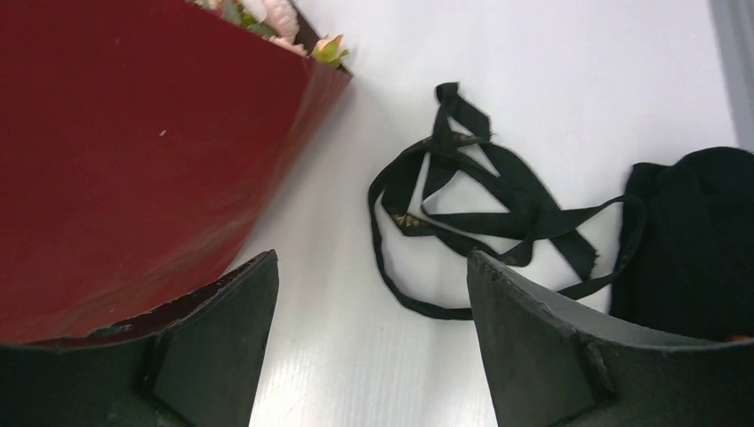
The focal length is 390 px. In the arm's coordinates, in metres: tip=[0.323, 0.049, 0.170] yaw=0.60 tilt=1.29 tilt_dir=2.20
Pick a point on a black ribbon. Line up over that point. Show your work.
Black ribbon: pixel (535, 221)
Where the gripper would land: (393, 316)
Offset right in the picture: about 0.112 m
Offset up in the picture: about 0.069 m
Picture right, in the arm's axes = (cos(yaw), sin(yaw)) = (cos(0.60), sin(0.60)) = (0.825, 0.565)
Picture up, in the arm's axes = (-sin(yaw), cos(yaw)) = (-0.565, 0.825)
Move = offset right * picture right + offset up * picture up = 0.112 * (0.825, 0.565) + 0.069 * (-0.565, 0.825) = (0.053, 0.120) m
Target = tip + move = (0.323, 0.049) + (0.053, 0.120) = (0.376, 0.169) m
Distance to move = sqrt(0.053^2 + 0.120^2) = 0.131 m
Lined up before moving (within 0.02 m)? 0.131 >= 0.02, so no
